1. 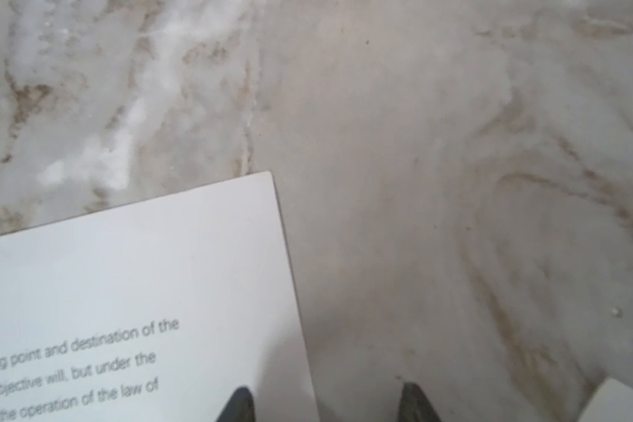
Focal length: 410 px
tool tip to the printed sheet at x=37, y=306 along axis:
20 mm
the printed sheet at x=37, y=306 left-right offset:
Left: 75 mm
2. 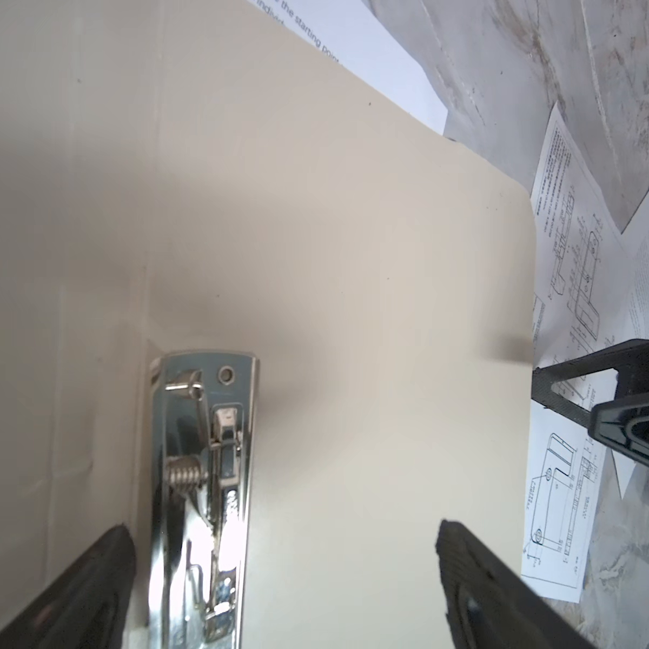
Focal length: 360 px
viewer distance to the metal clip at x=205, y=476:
110 mm
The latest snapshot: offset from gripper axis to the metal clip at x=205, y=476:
Left: 23 mm and up: 4 mm
